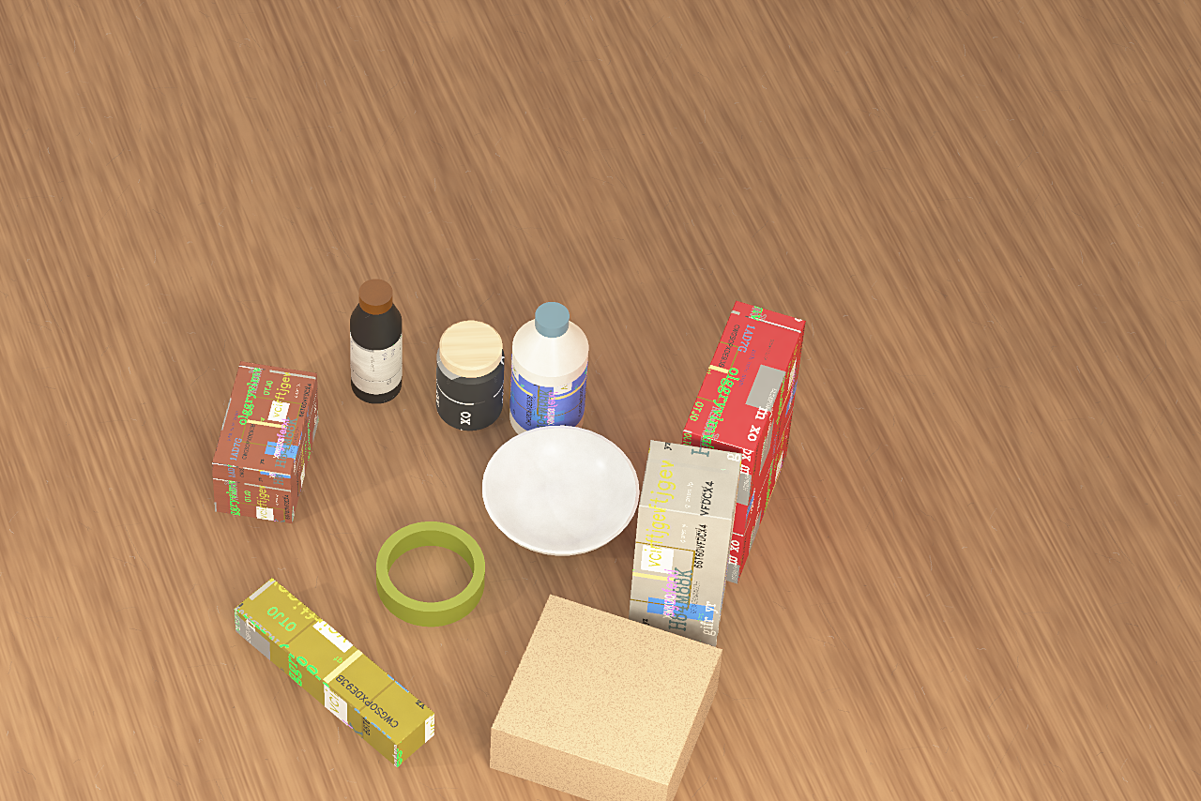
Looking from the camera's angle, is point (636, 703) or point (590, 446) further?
point (590, 446)

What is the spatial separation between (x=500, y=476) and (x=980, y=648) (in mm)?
449

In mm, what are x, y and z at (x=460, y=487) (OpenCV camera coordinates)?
(-125, 77, 3330)

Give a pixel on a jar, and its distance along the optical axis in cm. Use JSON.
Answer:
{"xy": [470, 375], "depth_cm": 329.8}

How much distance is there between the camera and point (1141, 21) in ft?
12.154

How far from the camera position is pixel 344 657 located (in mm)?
3173

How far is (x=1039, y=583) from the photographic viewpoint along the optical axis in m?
3.296

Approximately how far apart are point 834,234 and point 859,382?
174 mm

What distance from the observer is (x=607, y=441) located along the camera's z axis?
3323 mm

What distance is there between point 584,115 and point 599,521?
1.572ft

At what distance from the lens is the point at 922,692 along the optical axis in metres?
3.222

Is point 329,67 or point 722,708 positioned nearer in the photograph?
point 722,708

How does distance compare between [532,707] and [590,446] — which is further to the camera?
[590,446]

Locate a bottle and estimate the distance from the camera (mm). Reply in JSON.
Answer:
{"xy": [375, 344], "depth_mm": 3310}

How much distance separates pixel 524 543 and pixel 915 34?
2.457 ft

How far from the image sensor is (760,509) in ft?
10.789

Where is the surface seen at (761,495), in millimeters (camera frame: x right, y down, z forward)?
(141, 83, 3264)

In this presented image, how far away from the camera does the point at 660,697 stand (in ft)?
10.270

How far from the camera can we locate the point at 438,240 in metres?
3.498
